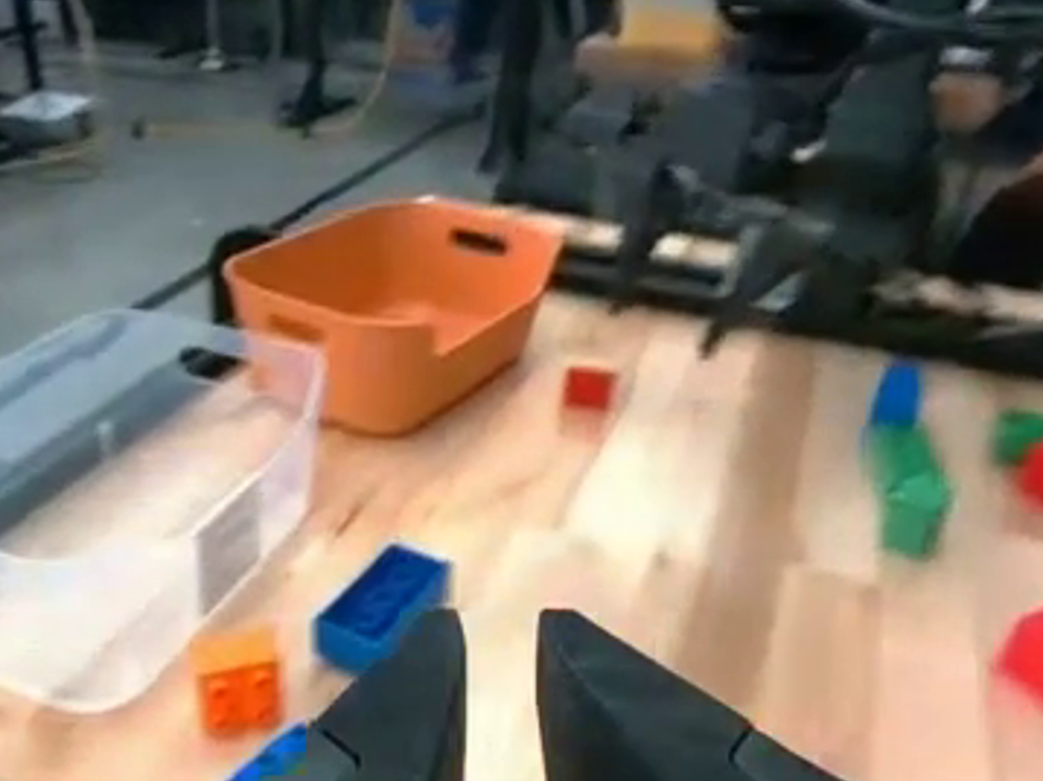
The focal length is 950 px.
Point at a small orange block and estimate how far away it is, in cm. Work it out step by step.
Location: (234, 657)
Endpoints: (232, 634), (245, 729)
Size in pixels = √((245 − 232)² + (729 − 634)²) = 96 px
Physical size ≈ 3.8 cm
Distance = focal length × physical size ÷ size in pixels = 950 × 3.8 ÷ 96 = 37.6 cm
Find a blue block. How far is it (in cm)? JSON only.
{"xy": [403, 587], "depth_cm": 41.3}
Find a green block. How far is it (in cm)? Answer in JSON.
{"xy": [1024, 426], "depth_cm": 56.3}
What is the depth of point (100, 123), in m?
4.42
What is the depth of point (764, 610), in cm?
43.9
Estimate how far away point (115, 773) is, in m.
0.35
